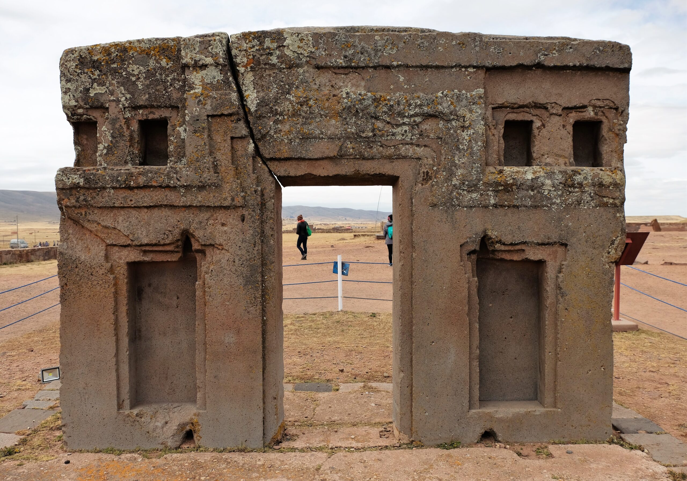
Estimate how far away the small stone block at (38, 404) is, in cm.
494.9
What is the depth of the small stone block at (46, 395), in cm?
516.8
